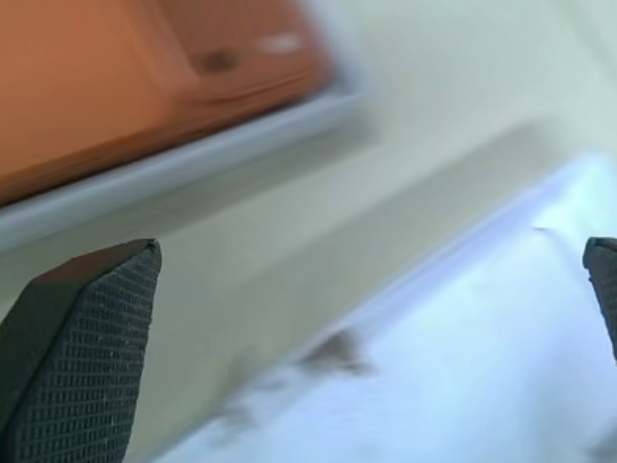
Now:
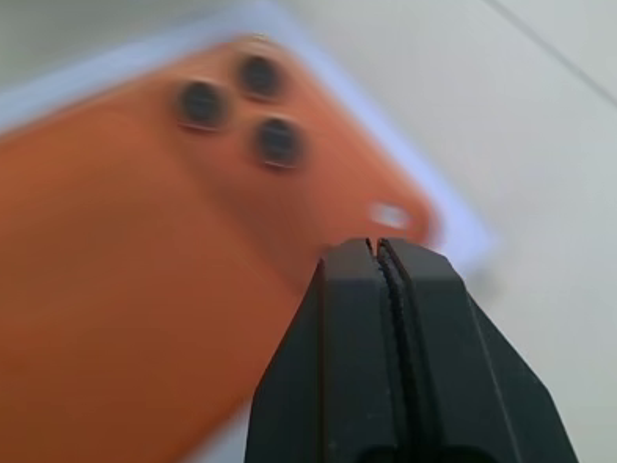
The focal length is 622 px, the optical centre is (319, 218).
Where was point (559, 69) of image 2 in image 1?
out of view
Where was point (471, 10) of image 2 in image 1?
out of view
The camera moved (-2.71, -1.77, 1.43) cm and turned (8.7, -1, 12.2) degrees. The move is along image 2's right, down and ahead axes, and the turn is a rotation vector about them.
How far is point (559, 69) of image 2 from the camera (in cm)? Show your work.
Same point in image 1: out of view, so can't triangulate
Depth ≈ 26.8 cm
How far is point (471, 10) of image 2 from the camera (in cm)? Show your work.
Same point in image 1: out of view, so can't triangulate
Depth ≈ 27.4 cm
